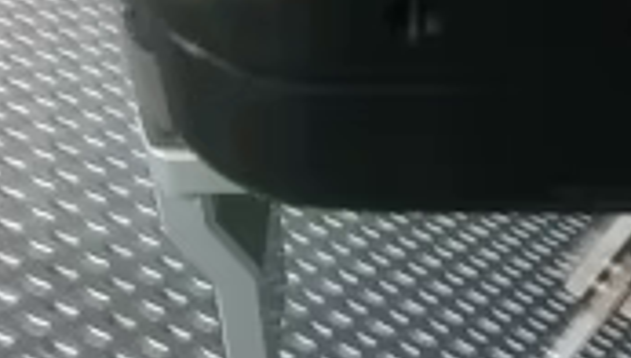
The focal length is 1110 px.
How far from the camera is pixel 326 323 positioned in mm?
433

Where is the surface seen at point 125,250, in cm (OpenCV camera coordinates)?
(-7.1, 2.7, 41.9)

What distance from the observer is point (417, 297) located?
480 mm

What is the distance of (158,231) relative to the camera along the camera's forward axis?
438mm

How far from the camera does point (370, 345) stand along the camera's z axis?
0.437 m

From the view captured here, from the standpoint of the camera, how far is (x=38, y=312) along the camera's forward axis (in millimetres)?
369

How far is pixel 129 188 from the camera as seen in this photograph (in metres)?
0.455

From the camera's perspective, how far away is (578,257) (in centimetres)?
58.4

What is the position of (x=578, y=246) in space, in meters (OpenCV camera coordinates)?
(0.143, 0.036, 0.596)

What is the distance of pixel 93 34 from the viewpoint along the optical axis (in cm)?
55.1

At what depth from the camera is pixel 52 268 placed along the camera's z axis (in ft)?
1.286
